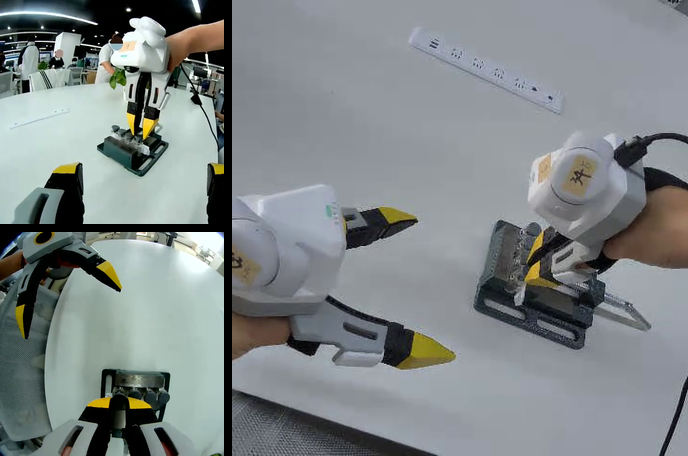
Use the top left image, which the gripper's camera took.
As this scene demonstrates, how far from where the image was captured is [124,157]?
9.16 inches

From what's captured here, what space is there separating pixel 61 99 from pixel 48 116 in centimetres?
25.7

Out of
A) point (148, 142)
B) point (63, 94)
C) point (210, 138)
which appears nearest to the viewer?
point (148, 142)

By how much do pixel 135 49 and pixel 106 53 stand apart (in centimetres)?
149.4

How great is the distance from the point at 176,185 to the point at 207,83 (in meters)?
4.694

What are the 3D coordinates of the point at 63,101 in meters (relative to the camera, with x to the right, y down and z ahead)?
(-0.279, -0.056, 0.650)

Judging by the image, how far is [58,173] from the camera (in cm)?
8.4

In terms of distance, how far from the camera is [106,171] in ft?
0.746

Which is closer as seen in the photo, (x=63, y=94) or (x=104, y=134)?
(x=104, y=134)

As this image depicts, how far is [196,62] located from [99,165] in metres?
6.102

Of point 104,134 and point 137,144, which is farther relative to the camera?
point 104,134

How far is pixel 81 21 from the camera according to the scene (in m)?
3.660

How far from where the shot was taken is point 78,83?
307.7cm

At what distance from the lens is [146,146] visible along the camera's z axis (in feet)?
0.783

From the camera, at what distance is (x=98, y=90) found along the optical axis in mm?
1009

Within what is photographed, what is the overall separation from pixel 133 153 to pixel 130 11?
3.909m

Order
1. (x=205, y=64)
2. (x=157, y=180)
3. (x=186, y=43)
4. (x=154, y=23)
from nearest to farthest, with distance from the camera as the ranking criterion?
1. (x=154, y=23)
2. (x=186, y=43)
3. (x=157, y=180)
4. (x=205, y=64)

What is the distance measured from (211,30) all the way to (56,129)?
0.479 meters

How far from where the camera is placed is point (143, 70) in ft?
0.594

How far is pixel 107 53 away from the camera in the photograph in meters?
1.457

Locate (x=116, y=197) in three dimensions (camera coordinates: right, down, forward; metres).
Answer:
(-0.001, 0.144, 0.170)

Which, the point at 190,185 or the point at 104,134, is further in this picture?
the point at 104,134

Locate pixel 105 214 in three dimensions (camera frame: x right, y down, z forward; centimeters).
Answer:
(-2.2, 15.5, 13.7)
